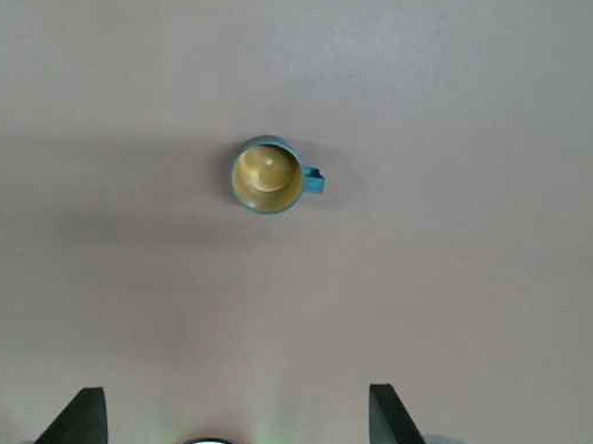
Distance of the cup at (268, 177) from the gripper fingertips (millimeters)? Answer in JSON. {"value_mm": 433}
